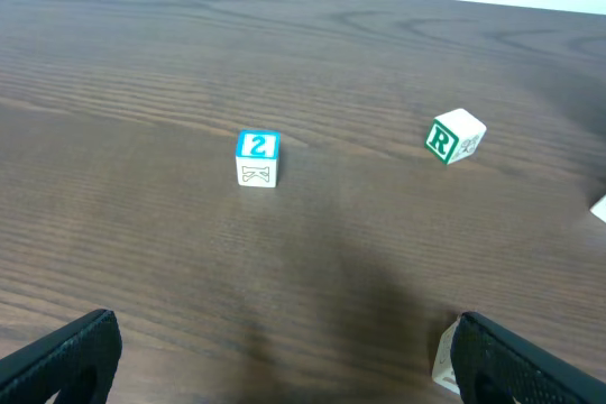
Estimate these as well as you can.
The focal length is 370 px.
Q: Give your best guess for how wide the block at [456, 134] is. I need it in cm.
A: 4.3 centimetres
